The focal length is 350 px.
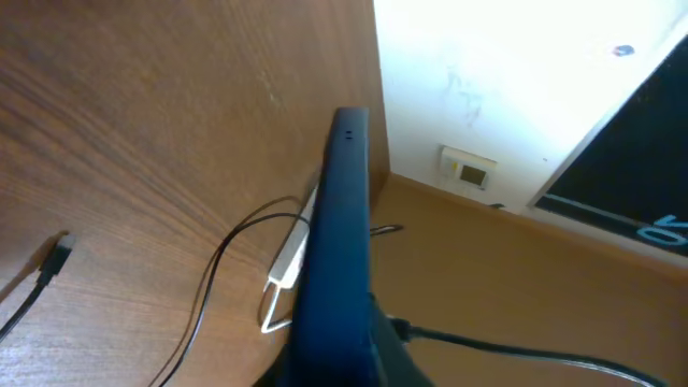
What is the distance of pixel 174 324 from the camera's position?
0.364 m

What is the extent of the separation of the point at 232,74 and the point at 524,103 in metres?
0.478

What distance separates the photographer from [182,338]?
15.15 inches

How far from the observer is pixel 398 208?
1.004 meters

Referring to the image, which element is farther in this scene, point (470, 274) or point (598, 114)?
point (470, 274)

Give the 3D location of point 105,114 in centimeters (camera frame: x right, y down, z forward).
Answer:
(-15.7, -5.2, 22.6)

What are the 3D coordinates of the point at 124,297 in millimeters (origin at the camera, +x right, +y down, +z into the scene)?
(-186, 87, 292)

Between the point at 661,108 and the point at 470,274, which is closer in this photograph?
the point at 661,108

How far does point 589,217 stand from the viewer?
2.641ft

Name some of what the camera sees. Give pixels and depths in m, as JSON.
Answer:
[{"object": "phone", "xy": [343, 215], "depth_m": 0.094}]

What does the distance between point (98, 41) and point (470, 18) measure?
0.444 meters

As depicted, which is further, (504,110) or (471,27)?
(504,110)

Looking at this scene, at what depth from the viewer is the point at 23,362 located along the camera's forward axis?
0.766 ft

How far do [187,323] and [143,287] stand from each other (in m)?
0.097

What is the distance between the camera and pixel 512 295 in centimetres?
86.0

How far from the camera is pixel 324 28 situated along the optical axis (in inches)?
16.93

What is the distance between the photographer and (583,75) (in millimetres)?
483

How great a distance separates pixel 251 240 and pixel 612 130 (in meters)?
0.584
